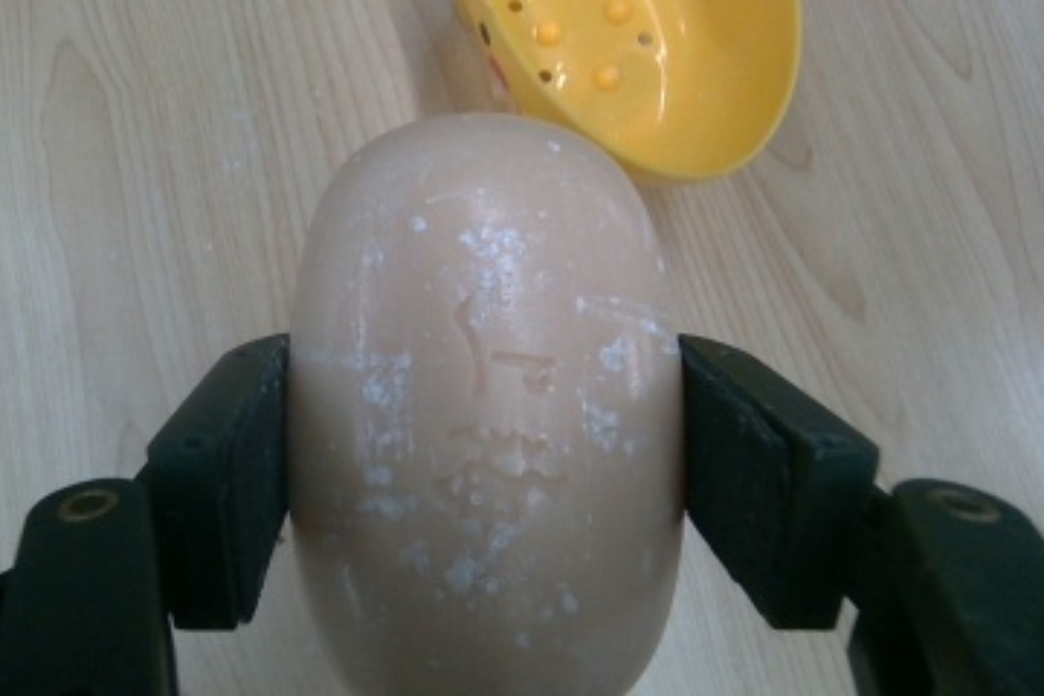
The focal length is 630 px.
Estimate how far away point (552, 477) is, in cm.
7.6
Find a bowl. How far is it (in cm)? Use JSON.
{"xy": [659, 79], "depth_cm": 17.2}
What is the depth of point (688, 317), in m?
0.19
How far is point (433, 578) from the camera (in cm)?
7.6
